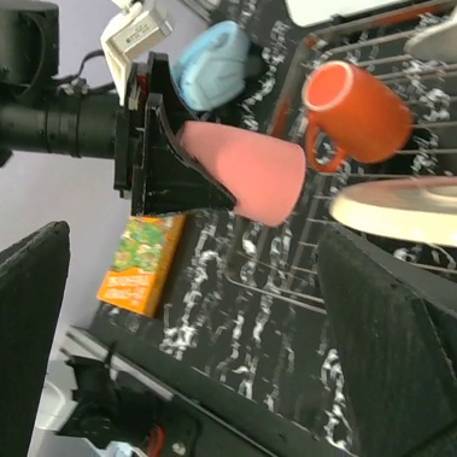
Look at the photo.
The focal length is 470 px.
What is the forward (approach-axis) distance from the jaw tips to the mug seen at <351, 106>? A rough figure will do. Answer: Roughly 27 cm ahead of the tips.
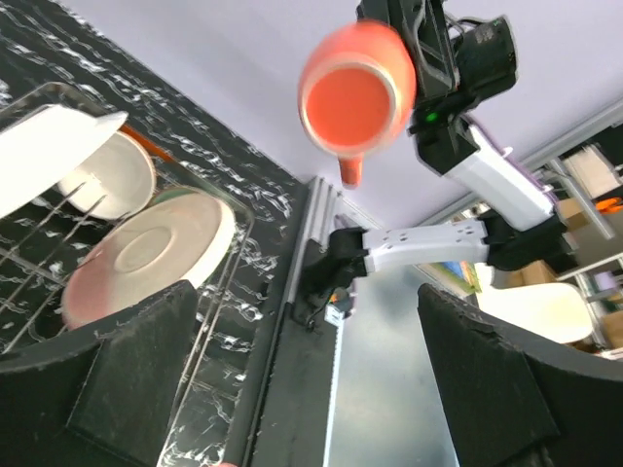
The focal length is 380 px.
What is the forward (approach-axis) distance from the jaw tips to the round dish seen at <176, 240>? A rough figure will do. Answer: Roughly 18 cm ahead of the tips.
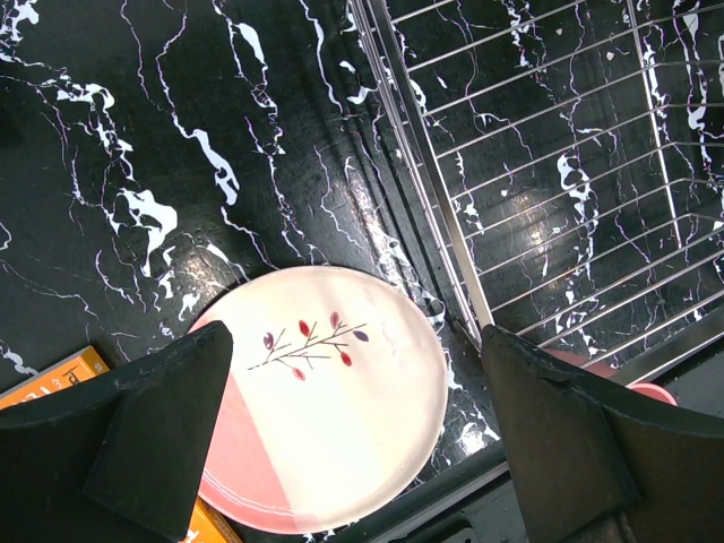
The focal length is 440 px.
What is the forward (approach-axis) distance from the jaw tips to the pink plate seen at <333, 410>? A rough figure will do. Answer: Roughly 6 cm ahead of the tips.
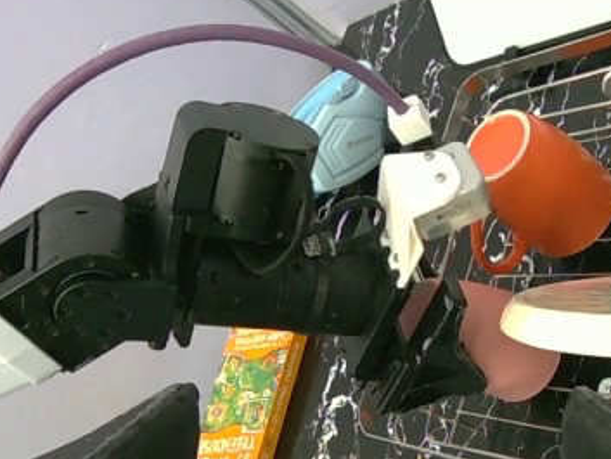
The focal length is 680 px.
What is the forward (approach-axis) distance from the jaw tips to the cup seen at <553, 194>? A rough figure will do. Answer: Roughly 29 cm ahead of the tips.
